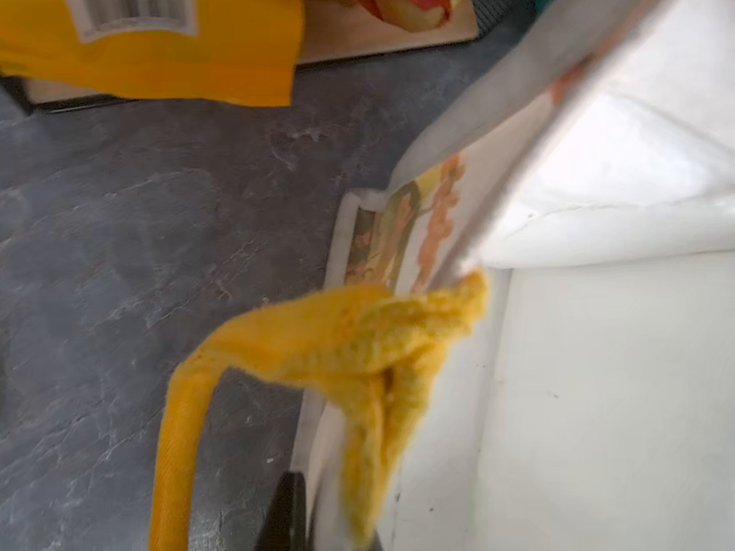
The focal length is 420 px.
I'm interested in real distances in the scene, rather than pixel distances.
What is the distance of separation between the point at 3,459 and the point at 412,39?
34.2cm

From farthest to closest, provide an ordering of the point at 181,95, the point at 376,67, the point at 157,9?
1. the point at 376,67
2. the point at 181,95
3. the point at 157,9

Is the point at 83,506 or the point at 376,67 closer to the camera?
the point at 83,506

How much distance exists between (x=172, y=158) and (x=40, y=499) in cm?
19.0

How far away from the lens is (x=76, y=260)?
0.213m

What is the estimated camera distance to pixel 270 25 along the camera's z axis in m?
0.168

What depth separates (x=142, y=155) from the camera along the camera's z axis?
0.746 ft

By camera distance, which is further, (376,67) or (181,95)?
(376,67)

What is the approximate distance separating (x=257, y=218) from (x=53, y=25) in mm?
135

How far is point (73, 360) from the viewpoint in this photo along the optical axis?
213mm

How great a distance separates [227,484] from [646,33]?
0.267 meters

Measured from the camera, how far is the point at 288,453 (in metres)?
0.260

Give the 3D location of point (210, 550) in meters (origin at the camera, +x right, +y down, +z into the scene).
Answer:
(-0.094, 0.153, 0.241)

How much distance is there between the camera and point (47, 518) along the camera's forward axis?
20.8cm

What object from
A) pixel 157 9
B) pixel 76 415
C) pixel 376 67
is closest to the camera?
pixel 157 9

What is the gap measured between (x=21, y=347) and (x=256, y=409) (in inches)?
5.24

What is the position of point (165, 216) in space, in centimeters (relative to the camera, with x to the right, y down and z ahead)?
(-12.1, -3.3, 23.2)

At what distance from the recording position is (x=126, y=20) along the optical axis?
0.151 metres

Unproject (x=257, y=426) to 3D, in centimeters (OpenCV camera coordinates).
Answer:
(-6.9, 8.7, 25.3)

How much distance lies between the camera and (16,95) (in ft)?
0.600

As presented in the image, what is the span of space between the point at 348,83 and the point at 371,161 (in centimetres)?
5.1

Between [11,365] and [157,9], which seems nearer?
[157,9]

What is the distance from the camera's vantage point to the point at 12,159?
7.90 inches
